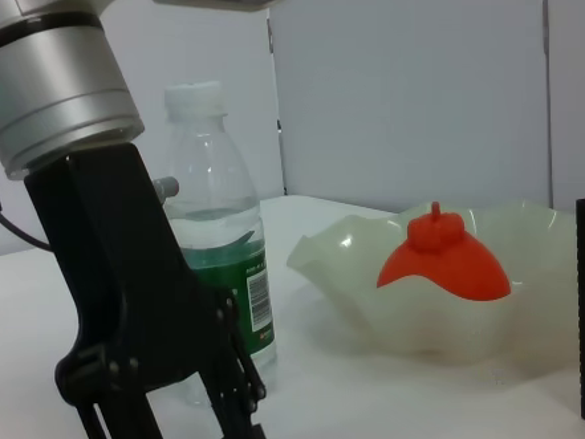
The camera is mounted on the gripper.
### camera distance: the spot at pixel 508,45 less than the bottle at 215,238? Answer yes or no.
no

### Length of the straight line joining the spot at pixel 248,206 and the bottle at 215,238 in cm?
approximately 2.7 cm

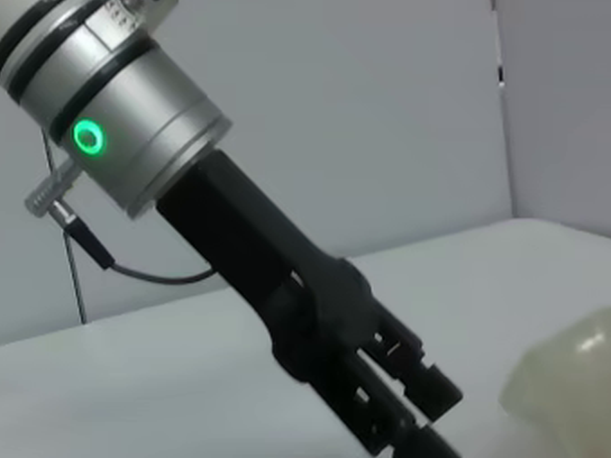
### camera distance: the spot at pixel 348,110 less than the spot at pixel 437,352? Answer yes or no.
no

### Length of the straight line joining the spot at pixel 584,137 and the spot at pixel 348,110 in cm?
approximately 19.3 cm

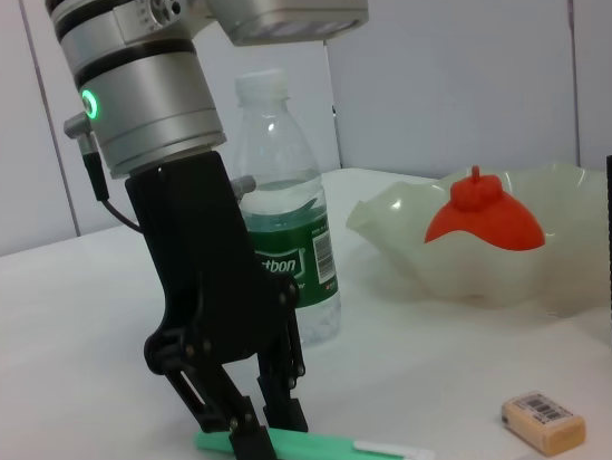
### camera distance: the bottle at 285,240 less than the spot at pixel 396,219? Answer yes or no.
yes

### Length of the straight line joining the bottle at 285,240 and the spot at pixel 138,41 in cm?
approximately 17.4 cm

